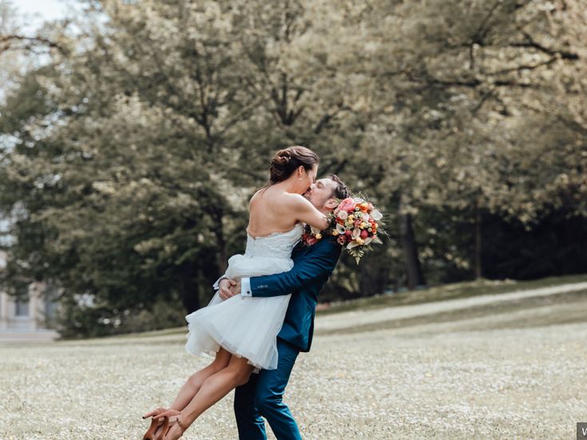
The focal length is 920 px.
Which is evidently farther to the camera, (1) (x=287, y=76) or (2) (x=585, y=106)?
(1) (x=287, y=76)

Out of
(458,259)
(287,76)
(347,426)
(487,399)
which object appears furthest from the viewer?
(458,259)

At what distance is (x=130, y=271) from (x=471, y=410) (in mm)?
25669

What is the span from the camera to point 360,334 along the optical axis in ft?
71.1

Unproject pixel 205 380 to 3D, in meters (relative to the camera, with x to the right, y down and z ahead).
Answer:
(-0.59, 1.07, 6.13)

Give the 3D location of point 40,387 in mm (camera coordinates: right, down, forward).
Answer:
(-2951, 1957, 10666)

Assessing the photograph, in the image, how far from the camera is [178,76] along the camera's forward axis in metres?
27.3

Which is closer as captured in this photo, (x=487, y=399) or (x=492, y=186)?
(x=487, y=399)

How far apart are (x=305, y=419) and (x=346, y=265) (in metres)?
27.6

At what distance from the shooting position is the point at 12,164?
117 feet

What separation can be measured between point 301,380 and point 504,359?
363 centimetres

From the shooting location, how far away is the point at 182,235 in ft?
98.5

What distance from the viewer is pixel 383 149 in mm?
27646

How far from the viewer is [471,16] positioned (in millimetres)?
24828

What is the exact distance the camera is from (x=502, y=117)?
2933 cm

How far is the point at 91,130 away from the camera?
27.3 m

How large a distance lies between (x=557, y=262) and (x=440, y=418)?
35788 mm

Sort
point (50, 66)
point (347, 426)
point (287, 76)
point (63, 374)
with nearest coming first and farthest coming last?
point (347, 426), point (63, 374), point (287, 76), point (50, 66)

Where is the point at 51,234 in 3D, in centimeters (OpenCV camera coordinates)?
(-965, 56, 3652)

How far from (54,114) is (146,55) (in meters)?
10.6

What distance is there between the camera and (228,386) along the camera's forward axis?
6078 millimetres

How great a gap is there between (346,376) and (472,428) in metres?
3.66

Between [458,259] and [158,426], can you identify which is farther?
[458,259]
